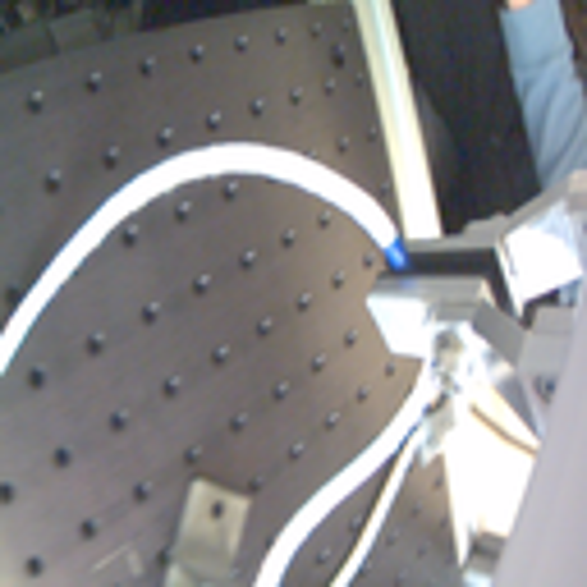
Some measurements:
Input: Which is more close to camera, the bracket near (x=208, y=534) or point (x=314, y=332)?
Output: the bracket near (x=208, y=534)
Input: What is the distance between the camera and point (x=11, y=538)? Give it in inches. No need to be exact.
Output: approx. 6 in
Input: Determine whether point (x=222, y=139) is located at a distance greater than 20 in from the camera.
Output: no
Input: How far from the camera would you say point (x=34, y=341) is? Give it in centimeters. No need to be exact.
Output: approx. 16 cm
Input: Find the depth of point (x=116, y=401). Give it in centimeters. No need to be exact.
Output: approx. 18 cm
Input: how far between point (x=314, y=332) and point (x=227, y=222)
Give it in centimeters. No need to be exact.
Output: approx. 6 cm
